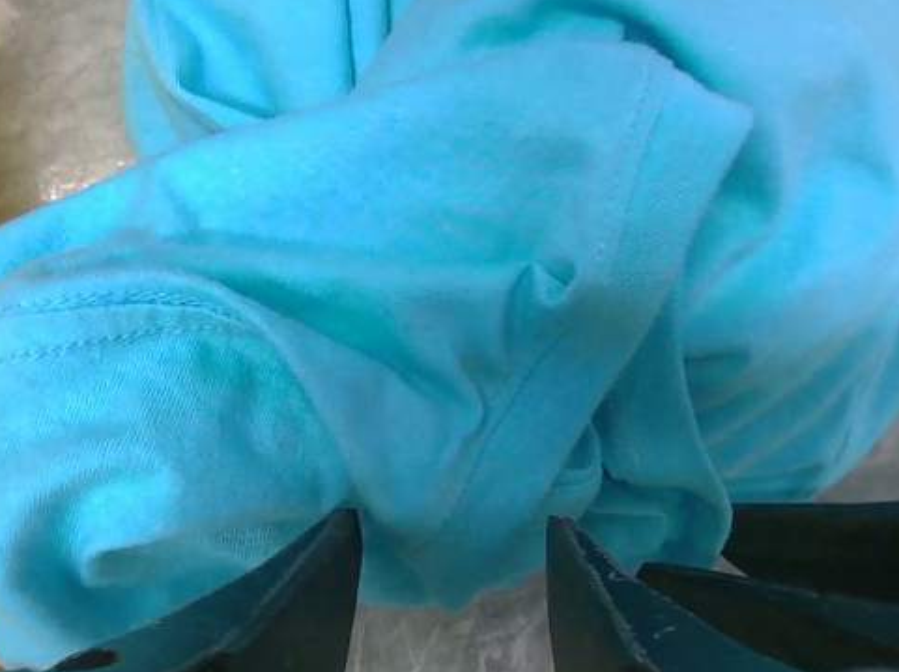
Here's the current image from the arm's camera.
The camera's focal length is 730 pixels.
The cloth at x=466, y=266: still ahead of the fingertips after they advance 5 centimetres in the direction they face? no
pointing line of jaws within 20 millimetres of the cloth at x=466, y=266 no
